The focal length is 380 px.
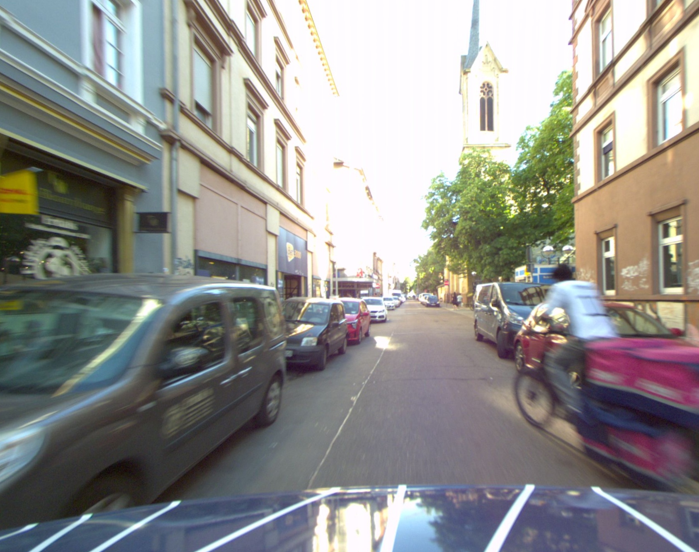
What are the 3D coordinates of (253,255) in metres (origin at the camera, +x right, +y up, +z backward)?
(-3.10, 0.66, -13.36)

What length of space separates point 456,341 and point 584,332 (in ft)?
33.6

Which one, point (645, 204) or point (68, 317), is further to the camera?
point (645, 204)

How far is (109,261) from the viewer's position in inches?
304

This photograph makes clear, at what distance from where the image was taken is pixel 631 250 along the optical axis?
9853mm

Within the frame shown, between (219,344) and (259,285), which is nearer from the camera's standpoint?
(219,344)

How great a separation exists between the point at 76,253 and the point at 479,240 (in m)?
23.9

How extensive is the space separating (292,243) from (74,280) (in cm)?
1015

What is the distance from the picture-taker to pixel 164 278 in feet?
28.7

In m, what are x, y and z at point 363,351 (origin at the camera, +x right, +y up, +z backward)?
(0.52, -2.34, -11.51)

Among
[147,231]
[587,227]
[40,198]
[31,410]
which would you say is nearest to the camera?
[31,410]

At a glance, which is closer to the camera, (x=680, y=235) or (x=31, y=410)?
(x=31, y=410)

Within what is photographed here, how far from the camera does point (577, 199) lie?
13.3 metres

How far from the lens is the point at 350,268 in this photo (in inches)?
1540

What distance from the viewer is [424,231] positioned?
28909 millimetres

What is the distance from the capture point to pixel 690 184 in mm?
7606

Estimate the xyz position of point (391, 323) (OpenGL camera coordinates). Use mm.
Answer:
(2572, -2803, -21783)

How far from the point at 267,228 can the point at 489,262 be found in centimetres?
1506

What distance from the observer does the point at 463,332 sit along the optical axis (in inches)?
613

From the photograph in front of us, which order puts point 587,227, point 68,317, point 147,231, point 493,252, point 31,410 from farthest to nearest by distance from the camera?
point 493,252, point 587,227, point 147,231, point 68,317, point 31,410

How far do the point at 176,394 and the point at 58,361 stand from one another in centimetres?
194

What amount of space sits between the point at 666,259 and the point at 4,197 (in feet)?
42.4

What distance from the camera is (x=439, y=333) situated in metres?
15.3
